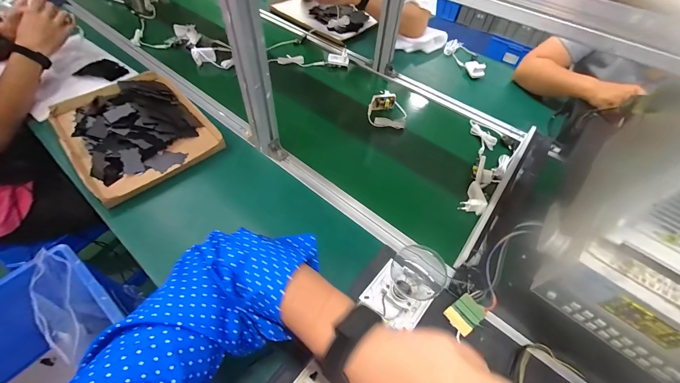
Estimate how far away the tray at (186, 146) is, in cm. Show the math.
Endpoints: (72, 167), (194, 104)
Actual span ≈ 30.4 cm
Span in pixels = sqrt((194 - 72)^2 + (167 - 104)^2) = 137 px
Focal length ≈ 290 px
Depth = focal length * actual span / span in pixels = 290 * 30.4 / 137 = 64.4 cm
